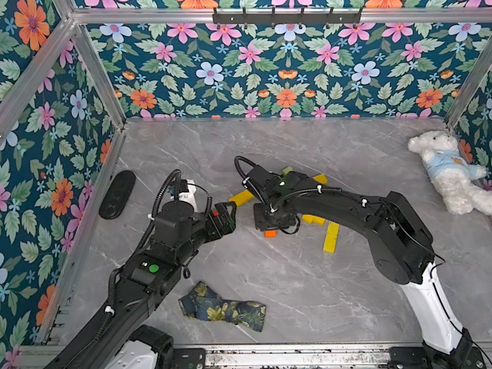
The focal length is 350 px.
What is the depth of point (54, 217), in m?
0.917
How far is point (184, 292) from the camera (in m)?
0.848
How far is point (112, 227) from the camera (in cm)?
96.9
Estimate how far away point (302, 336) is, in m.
0.798
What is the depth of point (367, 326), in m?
0.808
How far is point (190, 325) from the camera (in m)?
0.812
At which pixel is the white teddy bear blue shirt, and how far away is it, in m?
(453, 177), 0.964 m
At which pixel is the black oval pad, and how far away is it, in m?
(121, 184), 1.019 m
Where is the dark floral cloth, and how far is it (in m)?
(202, 302), 0.807 m
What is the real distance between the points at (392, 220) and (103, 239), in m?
0.761
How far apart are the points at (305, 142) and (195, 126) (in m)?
0.386
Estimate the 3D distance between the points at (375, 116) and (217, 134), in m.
0.570
